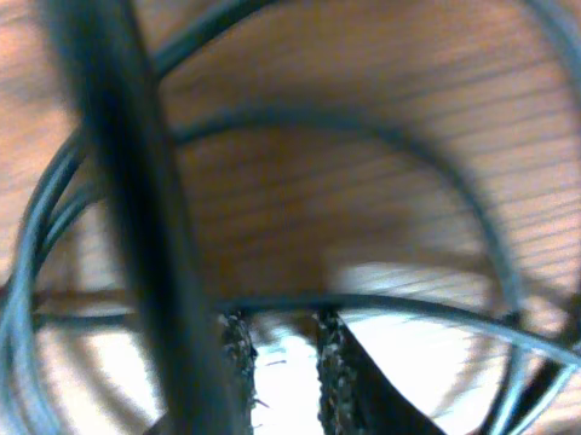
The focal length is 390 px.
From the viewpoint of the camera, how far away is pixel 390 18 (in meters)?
0.086

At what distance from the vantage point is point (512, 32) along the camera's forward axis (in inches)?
3.42

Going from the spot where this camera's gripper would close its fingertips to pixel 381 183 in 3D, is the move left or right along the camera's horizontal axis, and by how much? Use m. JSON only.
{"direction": "right", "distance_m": 0.025}

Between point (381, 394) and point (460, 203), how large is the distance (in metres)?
0.055

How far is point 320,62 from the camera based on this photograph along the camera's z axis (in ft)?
0.287

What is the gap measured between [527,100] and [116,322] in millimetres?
112

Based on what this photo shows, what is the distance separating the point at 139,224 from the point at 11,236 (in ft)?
0.110

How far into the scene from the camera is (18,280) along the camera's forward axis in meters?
0.095

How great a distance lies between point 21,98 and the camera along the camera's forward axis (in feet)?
0.287

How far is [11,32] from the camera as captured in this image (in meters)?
0.085

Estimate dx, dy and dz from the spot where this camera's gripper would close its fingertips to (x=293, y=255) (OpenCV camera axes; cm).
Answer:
(0.4, -2.5, 0.2)

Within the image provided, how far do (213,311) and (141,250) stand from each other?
0.93 inches

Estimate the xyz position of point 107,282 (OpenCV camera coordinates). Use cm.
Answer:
(-4.6, 1.6, 9.7)

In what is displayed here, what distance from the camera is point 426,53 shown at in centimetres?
8.7

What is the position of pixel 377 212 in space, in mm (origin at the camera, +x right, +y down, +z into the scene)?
(21, -1, 95)

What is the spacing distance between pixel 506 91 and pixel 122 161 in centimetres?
8.9

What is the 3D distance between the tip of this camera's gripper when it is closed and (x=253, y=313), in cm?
1.2

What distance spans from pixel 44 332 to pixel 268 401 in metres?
0.062

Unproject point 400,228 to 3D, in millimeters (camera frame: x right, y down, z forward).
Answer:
(26, 3, 96)

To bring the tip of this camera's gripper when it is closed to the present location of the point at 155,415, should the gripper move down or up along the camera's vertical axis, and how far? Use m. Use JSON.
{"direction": "down", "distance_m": 0.020}

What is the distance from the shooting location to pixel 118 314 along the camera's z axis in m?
0.099

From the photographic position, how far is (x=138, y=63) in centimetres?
8.5
